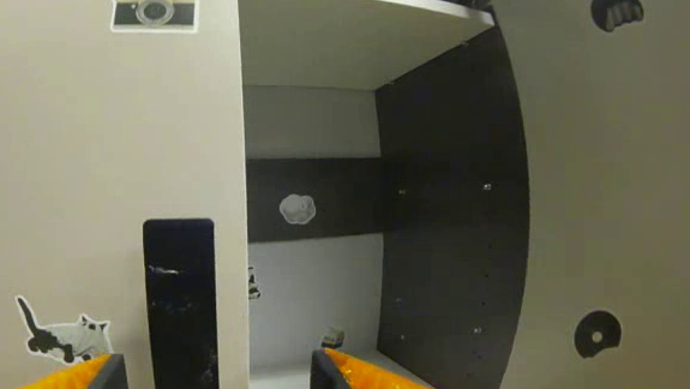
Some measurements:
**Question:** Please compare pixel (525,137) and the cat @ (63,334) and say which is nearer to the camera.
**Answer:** the cat @ (63,334)

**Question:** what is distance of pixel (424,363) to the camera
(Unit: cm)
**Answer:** 40.7 centimetres

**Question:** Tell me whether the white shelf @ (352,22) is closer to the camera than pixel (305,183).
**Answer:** yep

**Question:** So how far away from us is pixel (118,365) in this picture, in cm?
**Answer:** 11.8 centimetres

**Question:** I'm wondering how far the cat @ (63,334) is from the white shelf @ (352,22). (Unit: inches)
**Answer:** 11.5 inches

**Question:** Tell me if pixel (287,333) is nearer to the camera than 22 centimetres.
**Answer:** nope

